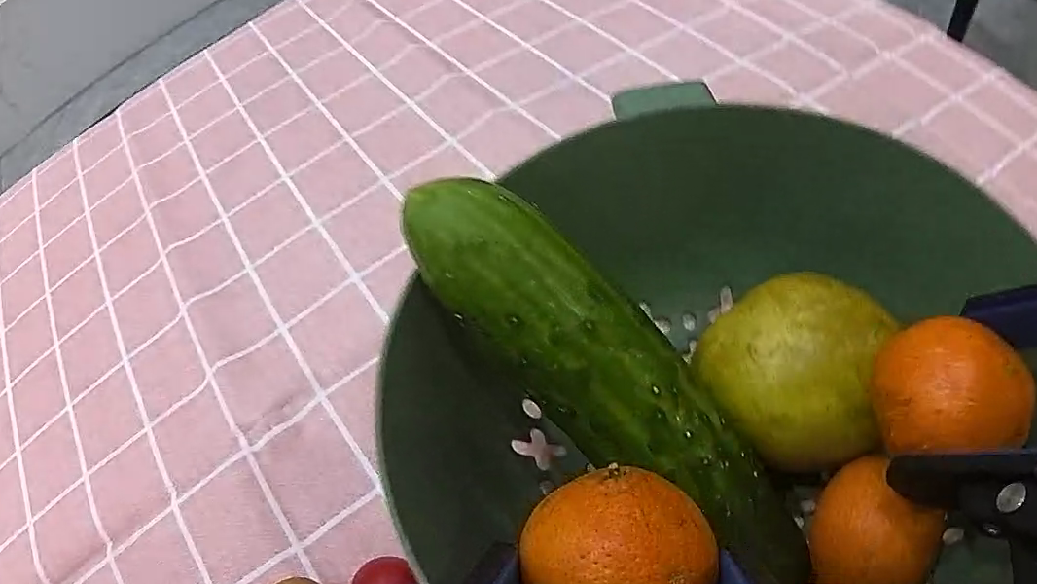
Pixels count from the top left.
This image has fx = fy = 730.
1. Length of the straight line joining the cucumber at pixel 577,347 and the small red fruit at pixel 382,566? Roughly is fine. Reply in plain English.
The distance separating the cucumber at pixel 577,347 and the small red fruit at pixel 382,566 is roughly 10 centimetres.
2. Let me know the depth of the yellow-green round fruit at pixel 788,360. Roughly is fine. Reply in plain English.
In camera coordinates, the yellow-green round fruit at pixel 788,360 has a depth of 20 centimetres.
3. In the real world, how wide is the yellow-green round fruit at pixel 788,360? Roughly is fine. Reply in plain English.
Width-wise, the yellow-green round fruit at pixel 788,360 comes in at 6 centimetres.
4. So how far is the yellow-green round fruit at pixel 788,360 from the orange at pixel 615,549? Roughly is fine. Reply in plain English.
The yellow-green round fruit at pixel 788,360 and the orange at pixel 615,549 sit about 8 centimetres from each other.
